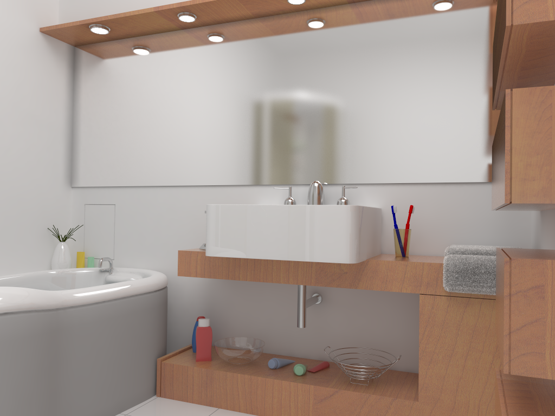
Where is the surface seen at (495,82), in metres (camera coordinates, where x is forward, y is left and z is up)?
(1.59, -0.72, 0.41)

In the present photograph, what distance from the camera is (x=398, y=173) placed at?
2249mm

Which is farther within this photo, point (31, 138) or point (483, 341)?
point (31, 138)

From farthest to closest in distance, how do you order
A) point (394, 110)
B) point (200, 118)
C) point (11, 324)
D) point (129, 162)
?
point (129, 162) > point (200, 118) > point (394, 110) > point (11, 324)

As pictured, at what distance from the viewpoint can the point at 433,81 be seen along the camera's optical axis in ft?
7.21

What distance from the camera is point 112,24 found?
2.66m

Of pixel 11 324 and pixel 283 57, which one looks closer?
pixel 11 324

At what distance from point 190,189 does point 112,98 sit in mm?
784

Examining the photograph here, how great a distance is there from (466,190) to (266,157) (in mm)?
988

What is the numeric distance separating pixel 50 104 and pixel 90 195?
1.91 feet

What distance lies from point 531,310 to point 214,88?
2046 mm

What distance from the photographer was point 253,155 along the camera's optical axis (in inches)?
99.8

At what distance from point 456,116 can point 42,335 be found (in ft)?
6.20

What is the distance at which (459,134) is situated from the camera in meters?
2.15

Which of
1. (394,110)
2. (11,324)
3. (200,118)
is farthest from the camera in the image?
(200,118)

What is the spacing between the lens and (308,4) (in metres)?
2.37

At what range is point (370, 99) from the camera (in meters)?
2.31

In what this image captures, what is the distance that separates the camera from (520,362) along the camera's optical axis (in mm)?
1008

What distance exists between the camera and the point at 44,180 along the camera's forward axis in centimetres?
282

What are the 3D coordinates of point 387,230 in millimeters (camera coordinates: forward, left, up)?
(2271, -521, -106)

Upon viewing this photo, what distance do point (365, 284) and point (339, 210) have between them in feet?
1.17

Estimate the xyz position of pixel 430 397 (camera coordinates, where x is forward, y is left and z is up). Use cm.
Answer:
(184, -58, -73)

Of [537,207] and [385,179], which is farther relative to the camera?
[385,179]
